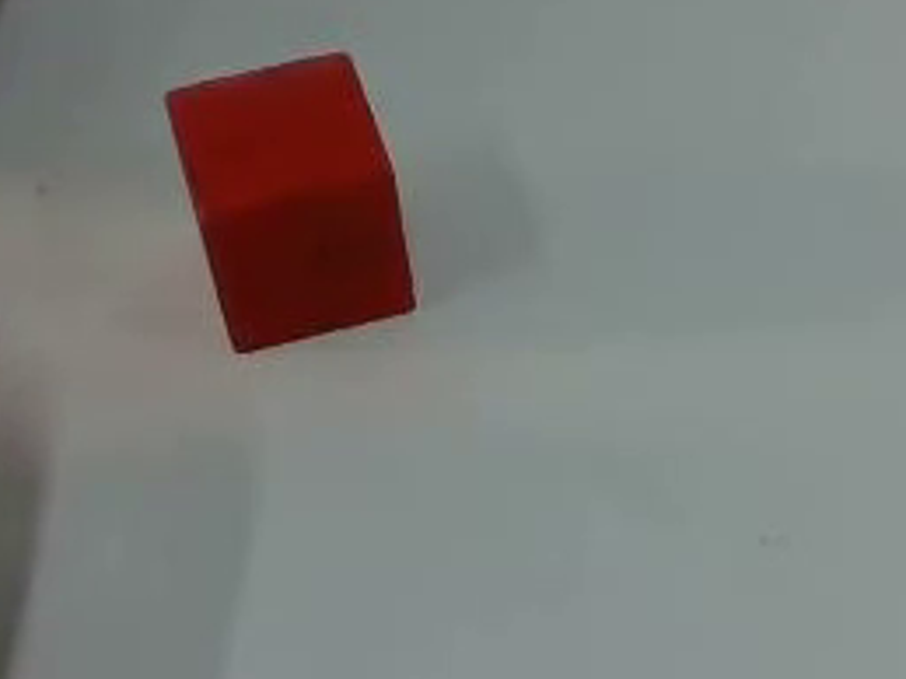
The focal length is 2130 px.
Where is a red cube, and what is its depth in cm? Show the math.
Pixel: (292, 201)
Endpoints: (262, 72), (330, 329)
Span in pixels = √((330 - 262)² + (329 - 72)²) = 266 px
Actual span ≈ 6.6 cm
Depth = focal length · actual span / span in pixels = 2130 · 6.6 / 266 = 52.8 cm
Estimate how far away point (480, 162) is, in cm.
58.9
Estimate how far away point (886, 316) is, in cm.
54.2
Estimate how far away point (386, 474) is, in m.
0.52
